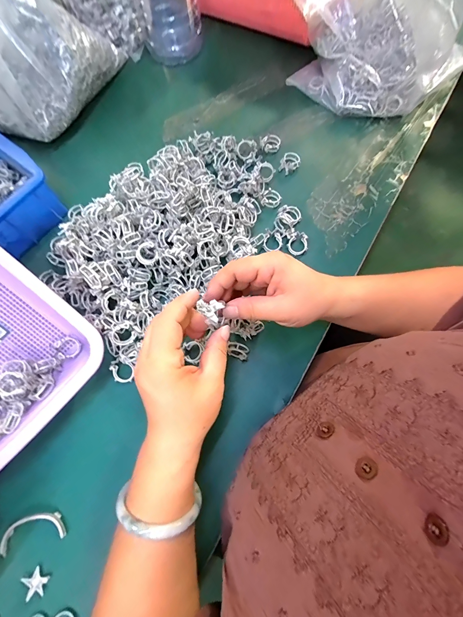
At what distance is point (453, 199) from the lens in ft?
3.617

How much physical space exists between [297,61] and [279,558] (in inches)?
24.40

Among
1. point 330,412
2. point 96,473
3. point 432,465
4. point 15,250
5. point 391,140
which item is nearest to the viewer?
point 432,465

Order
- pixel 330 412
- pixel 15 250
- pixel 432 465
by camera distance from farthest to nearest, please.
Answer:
pixel 15 250
pixel 330 412
pixel 432 465

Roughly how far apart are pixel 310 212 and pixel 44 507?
474 millimetres

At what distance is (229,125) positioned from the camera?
428mm

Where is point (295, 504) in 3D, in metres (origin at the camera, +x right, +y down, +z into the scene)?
(0.043, 0.132, 0.183)

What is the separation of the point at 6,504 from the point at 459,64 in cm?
83.4

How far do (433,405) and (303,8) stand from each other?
0.497 metres

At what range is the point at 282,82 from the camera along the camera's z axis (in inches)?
17.34

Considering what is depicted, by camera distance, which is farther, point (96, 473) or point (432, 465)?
point (96, 473)

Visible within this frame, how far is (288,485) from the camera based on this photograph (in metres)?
0.196

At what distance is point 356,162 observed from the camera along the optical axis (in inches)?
15.66

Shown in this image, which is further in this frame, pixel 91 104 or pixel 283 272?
pixel 91 104

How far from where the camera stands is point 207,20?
485 mm

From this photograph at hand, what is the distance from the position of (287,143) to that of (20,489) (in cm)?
55.5

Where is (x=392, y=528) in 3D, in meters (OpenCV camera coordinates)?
(0.089, 0.123, 0.152)

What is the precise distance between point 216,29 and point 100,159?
32.2 centimetres

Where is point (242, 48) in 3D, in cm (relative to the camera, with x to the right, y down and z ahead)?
(1.9, -44.3, 46.4)

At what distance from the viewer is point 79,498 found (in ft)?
0.984

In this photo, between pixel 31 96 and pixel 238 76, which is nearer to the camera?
pixel 31 96

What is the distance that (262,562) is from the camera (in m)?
0.175

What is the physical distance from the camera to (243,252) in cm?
31.9
